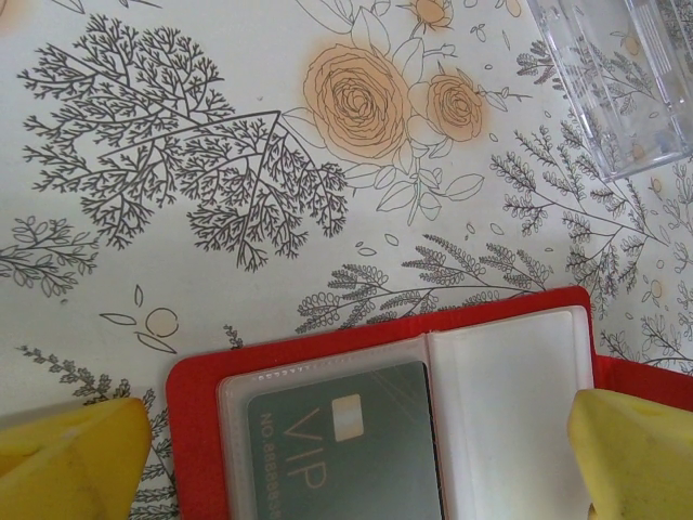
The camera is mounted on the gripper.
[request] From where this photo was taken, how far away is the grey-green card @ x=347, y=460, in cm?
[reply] 11.0
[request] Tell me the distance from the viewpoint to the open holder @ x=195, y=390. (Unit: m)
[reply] 0.100
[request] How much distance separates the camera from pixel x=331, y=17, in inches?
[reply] 5.4
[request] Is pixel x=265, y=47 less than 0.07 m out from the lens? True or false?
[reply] false
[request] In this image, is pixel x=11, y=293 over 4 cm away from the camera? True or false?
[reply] true
